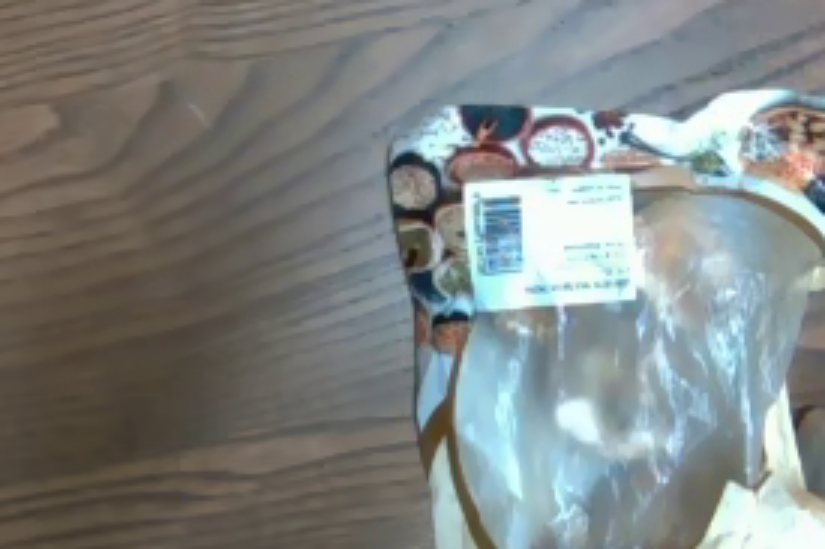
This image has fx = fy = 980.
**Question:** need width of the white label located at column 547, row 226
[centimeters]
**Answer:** 4.7 cm.

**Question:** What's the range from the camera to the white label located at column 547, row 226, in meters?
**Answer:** 0.286 m.

